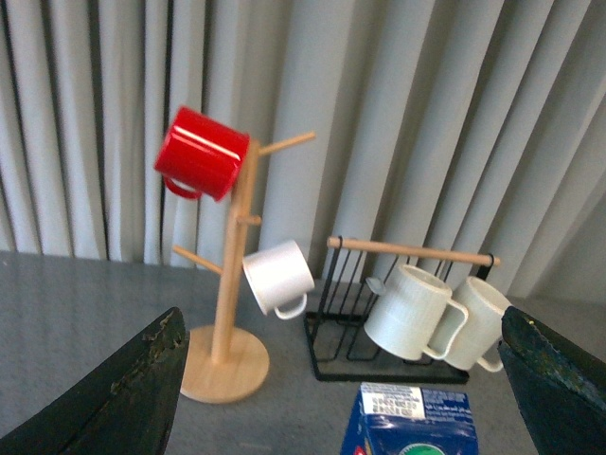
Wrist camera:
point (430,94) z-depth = 0.608 m.
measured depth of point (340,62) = 0.540 m.
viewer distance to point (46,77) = 0.504 m.
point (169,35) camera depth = 0.510 m.
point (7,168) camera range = 0.550 m.
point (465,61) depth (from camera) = 0.550 m.
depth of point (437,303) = 0.448 m.
